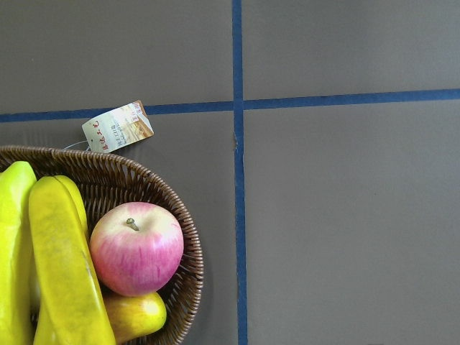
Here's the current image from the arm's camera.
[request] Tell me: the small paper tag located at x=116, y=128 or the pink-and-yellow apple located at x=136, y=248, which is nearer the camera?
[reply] The pink-and-yellow apple is the nearer one.
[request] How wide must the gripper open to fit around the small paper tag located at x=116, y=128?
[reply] It's about 4.2 centimetres across.
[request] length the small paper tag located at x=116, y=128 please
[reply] Approximately 7.2 centimetres.
